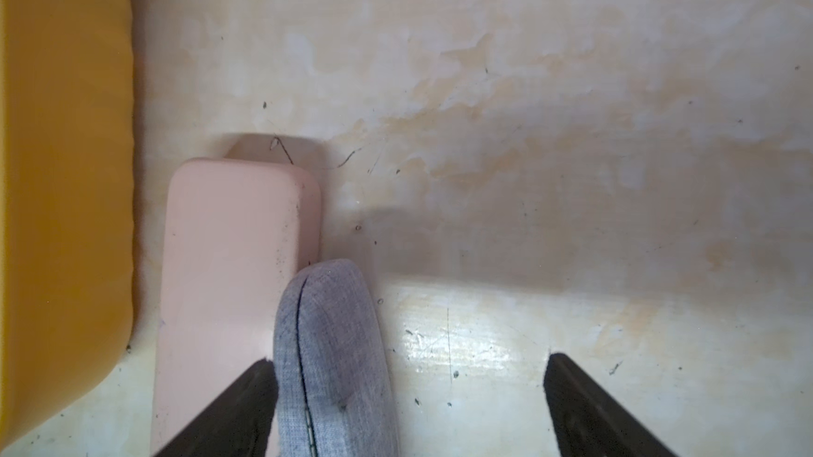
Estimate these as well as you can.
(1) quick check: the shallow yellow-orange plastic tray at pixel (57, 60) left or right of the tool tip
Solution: Hmm, left.
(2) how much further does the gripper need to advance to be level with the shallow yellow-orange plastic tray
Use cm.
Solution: Close to 8.4 centimeters.
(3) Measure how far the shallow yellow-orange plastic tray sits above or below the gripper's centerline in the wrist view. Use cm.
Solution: 7.9 centimeters up.
